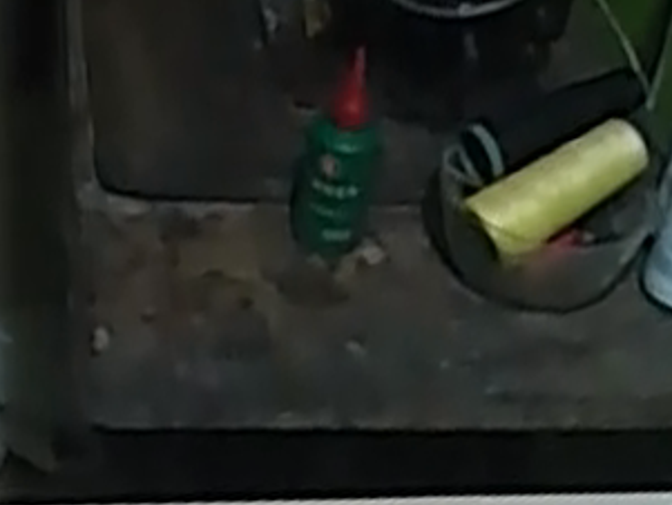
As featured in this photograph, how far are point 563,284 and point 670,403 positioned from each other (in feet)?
0.294

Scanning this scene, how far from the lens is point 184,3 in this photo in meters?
1.096

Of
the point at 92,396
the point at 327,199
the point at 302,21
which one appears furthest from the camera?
the point at 302,21

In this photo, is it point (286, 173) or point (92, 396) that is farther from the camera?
point (286, 173)

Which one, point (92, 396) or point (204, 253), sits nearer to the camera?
point (92, 396)

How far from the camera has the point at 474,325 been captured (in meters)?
0.886

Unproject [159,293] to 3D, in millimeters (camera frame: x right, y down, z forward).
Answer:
(-94, 22, 900)

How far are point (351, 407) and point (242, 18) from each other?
0.319 m

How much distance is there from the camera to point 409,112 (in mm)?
1005

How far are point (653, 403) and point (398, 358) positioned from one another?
0.453 feet

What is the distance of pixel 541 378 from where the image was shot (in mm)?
881

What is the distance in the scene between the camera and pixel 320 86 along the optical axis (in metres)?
1.008

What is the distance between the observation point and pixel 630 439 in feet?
2.862

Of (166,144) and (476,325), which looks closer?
(476,325)

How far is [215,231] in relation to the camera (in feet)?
3.110

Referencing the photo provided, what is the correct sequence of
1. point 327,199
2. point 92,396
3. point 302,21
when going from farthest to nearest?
point 302,21
point 327,199
point 92,396

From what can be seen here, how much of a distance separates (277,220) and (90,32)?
0.185 meters

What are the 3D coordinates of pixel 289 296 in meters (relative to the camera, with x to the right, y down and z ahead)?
(-0.025, 0.023, 0.896)

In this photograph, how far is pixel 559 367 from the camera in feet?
2.921

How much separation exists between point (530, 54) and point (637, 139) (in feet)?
0.340

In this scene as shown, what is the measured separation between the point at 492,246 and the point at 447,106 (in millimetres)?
127

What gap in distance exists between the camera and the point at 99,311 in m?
0.878

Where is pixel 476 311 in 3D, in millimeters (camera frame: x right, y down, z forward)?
(75, 31, 900)
